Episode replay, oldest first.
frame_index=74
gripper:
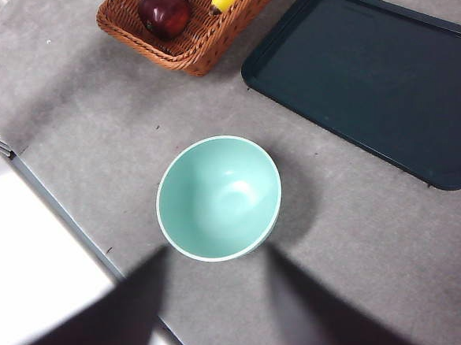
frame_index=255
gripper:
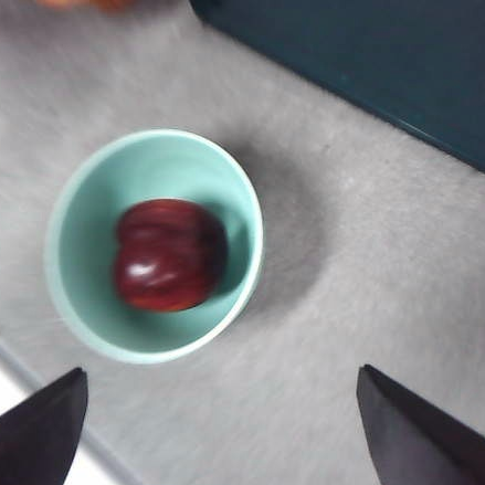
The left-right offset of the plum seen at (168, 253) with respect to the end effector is 3 cm to the left.
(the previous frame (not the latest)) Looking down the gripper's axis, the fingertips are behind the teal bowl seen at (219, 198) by 24 cm.
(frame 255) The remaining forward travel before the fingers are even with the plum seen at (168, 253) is 14 cm.
